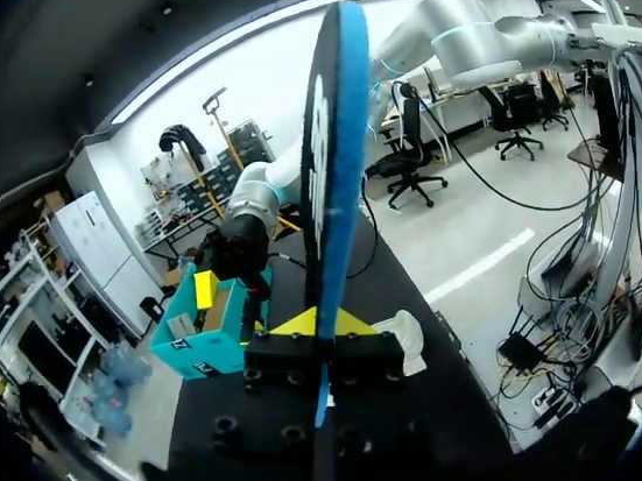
The spot at pixel (x=150, y=127) has a depth from the camera of 8.8 feet.
Along the camera's viewing axis, the spot at pixel (x=142, y=298) is 9.2 feet out.
distance from the spot at pixel (x=118, y=285) to the spot at pixel (x=261, y=390) is roughly 11.9 feet
As for the spot at pixel (x=261, y=390) and the spot at pixel (x=289, y=119), the farther away is the spot at pixel (x=289, y=119).
The camera is separated from the spot at pixel (x=118, y=285) by 7.9 feet.
The estimated depth of the spot at pixel (x=182, y=39) from the camera is 6.1 feet.
The camera sees the spot at pixel (x=263, y=379) at a depth of 0.2 feet.
The spot at pixel (x=289, y=119) and the spot at pixel (x=182, y=39) are 6.2 feet apart.
